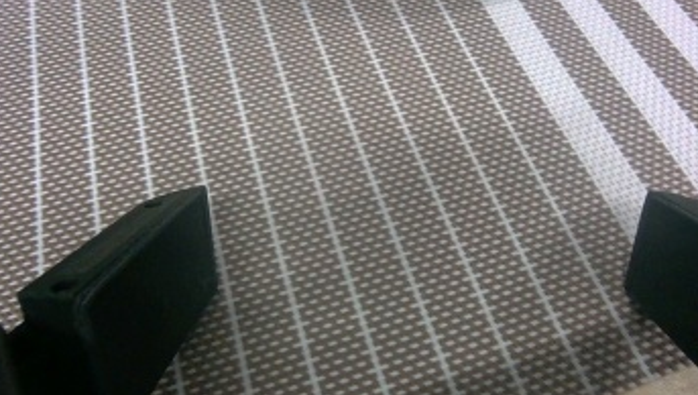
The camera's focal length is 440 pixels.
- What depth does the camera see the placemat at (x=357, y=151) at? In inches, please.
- 4.3 inches.
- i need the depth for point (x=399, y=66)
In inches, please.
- 4.7 inches.
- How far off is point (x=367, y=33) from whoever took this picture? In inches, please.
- 4.9 inches.
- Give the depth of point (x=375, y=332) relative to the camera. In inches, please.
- 3.6 inches.
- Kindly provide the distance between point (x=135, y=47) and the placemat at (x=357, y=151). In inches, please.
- 2.8 inches.
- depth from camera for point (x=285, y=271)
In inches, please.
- 3.9 inches.
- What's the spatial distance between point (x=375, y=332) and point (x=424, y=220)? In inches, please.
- 1.1 inches.
